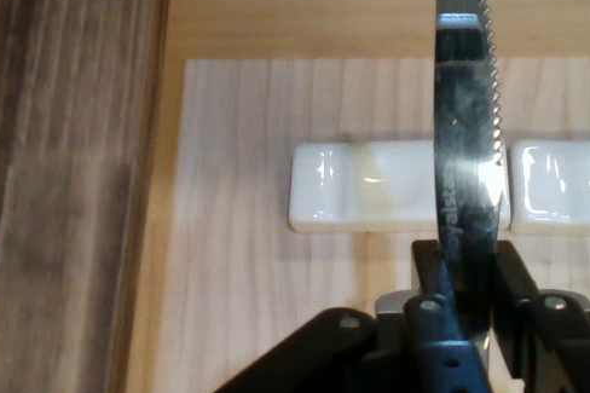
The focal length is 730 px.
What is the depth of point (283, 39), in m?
0.373
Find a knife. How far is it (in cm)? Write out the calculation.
Pixel: (468, 137)
Opposite edges: (434, 111), (498, 109)
Apparent span = sqrt((498 - 434)^2 + (111 - 109)^2) = 64 px
Actual span: about 1.4 cm
Depth = focal length * actual span / apparent span = 730 * 1.4 / 64 = 16.0 cm
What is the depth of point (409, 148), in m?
0.363
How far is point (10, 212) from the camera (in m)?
0.277
